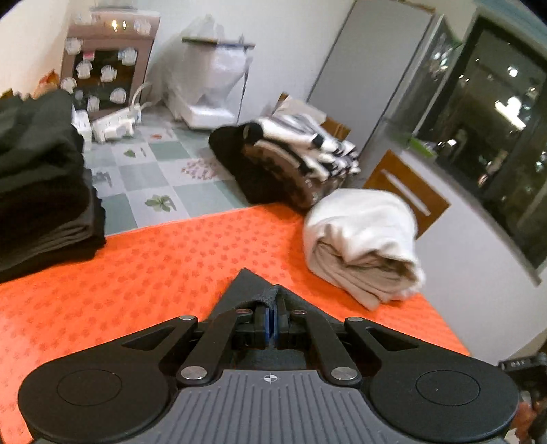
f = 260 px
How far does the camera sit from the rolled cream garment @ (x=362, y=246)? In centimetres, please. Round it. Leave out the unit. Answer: 37
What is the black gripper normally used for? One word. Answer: Grasping
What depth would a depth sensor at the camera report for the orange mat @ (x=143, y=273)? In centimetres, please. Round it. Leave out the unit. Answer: 33
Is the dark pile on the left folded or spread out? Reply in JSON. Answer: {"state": "folded"}
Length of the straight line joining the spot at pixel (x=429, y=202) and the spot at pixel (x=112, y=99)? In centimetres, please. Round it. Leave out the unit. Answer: 128
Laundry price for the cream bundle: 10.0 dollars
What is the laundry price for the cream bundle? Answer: 10.0 dollars
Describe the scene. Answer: A black gripper is over a dark grey cloth lying on a bright orange surface. Dark folded fabric is stacked on the left, with a cream bundle and more patterned and dark fabrics towards the back. Pale walls are visible behind.
